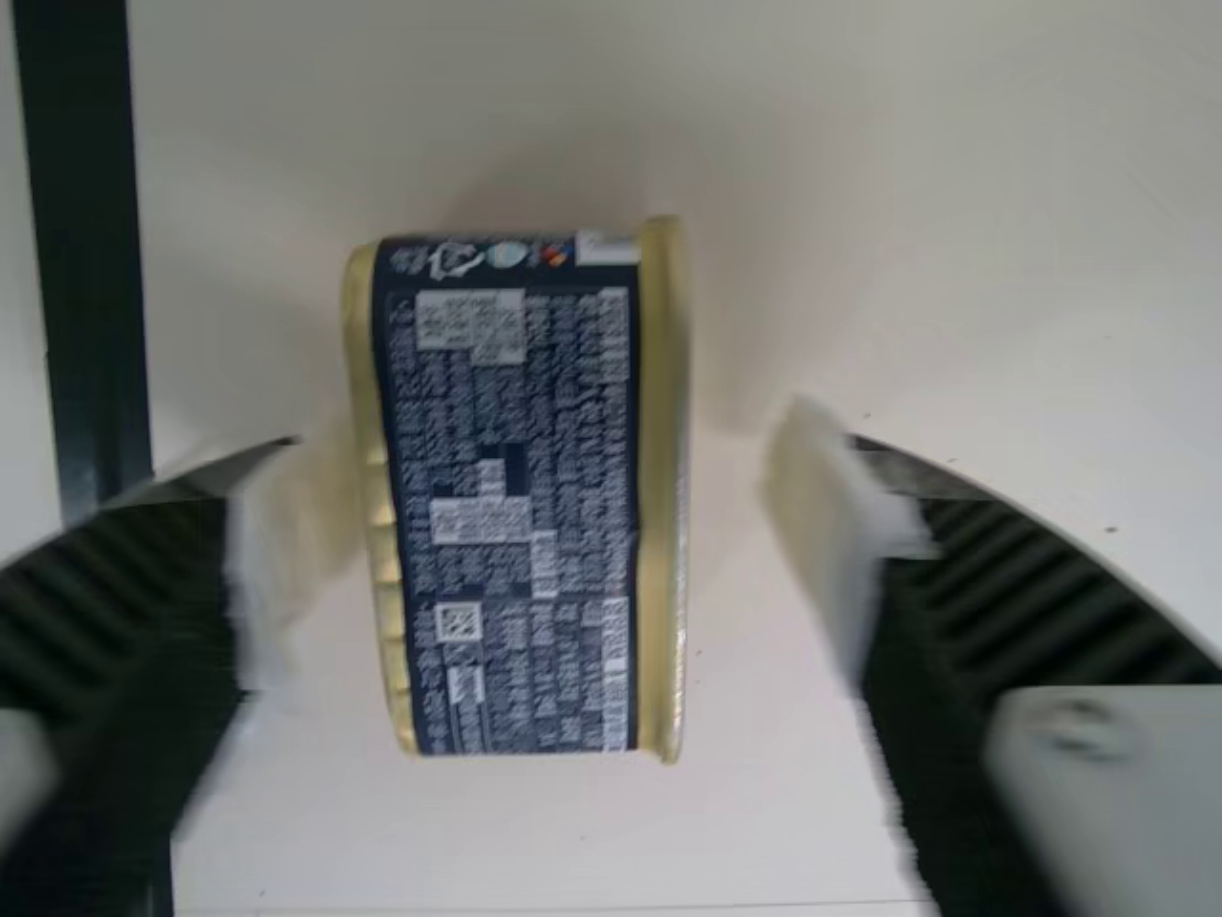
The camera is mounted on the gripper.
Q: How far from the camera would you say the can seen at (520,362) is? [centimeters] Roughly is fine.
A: Roughly 11 cm from the viewpoint.
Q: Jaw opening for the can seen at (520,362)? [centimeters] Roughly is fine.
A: About 5 cm across.
